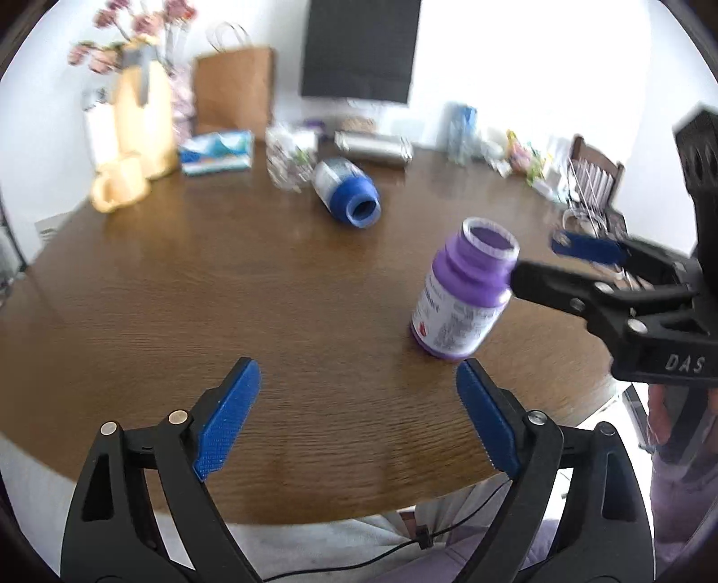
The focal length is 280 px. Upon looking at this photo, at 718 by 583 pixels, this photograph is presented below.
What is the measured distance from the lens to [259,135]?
1.889 feet

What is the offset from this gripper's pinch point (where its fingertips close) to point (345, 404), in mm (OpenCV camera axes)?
(-8, 44, 43)

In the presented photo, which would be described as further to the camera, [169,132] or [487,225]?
[169,132]

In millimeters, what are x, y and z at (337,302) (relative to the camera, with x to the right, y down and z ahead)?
(-17, 13, 239)

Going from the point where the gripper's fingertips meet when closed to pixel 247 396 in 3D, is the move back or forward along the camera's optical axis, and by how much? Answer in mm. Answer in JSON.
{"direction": "back", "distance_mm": 32}

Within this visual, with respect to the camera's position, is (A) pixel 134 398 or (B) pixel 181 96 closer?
(A) pixel 134 398

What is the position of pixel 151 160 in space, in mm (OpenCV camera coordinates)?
(-394, -240, 377)

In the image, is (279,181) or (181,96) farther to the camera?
(181,96)

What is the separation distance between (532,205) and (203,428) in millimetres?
686

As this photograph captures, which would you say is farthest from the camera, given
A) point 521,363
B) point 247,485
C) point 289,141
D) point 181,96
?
point 181,96

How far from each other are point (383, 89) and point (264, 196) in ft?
1.266

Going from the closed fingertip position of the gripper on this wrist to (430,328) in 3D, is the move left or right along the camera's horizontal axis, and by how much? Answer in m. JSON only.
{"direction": "right", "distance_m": 0.053}

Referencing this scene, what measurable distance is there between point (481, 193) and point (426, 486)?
0.526 meters

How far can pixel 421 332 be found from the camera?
0.206 m

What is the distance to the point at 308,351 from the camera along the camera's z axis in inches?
7.85

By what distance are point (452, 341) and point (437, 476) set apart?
0.097 metres

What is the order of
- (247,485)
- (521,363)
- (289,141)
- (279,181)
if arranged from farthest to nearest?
(279,181) > (289,141) > (521,363) > (247,485)

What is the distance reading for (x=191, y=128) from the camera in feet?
1.764

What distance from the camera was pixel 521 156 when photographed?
0.683 metres

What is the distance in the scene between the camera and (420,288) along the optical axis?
0.874 feet

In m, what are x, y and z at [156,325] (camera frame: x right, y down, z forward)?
(-0.173, 0.034, 0.191)

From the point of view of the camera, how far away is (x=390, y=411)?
0.567 ft

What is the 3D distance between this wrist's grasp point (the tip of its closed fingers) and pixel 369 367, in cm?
7.1

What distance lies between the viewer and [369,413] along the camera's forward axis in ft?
0.558

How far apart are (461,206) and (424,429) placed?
37.9 cm

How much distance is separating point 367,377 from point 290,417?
0.062 metres

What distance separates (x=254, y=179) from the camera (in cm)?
41.4
